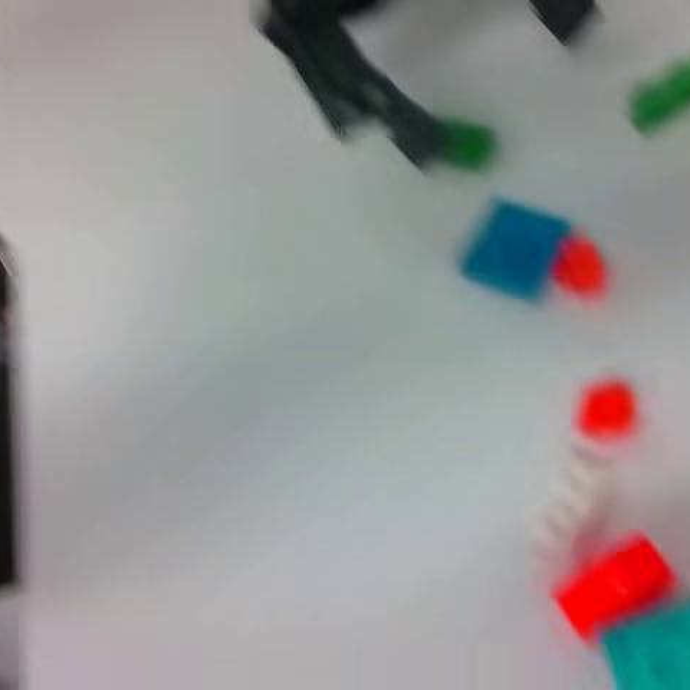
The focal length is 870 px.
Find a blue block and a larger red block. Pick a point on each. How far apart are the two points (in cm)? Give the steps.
Blue block: at (509, 259), depth ≈ 31.4 cm
Larger red block: at (631, 578), depth ≈ 25.4 cm
Offset in the image plane ≈ 10.3 cm
Depth offset = 31.4 - 25.4 = 6.0 cm
Total distance = √(offset in the image plane² + depth offset²) = √(10.3² + 6.0²) = 11.9 cm
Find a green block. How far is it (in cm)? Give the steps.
Location: (660, 99)
Edge pixels: (661, 76), (681, 110)
Span in pixels = √((681 - 661)² + (110 - 76)²) = 39 px
True span ≈ 1.5 cm
Depth = focal length · true span / span in pixels = 870 · 1.5 / 39 = 33.5 cm
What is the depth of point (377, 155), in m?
0.362
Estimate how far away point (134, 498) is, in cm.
31.2
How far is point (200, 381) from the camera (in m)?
0.329
